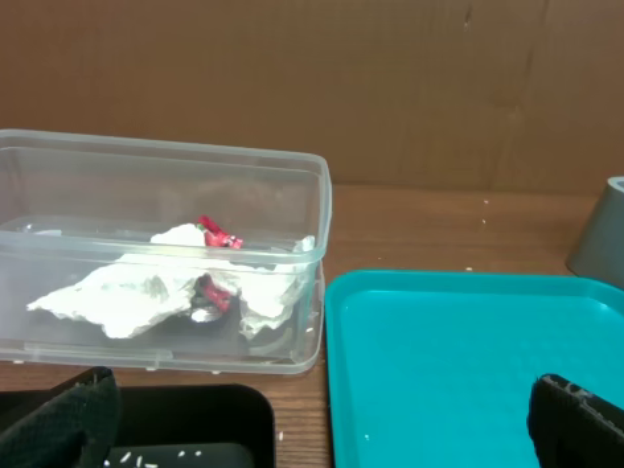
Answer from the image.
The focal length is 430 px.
Which is closer to the gripper's fingertips, the tub at (114, 172) or the teal tray at (496, 344)?
1. the tub
2. the teal tray
2. the teal tray
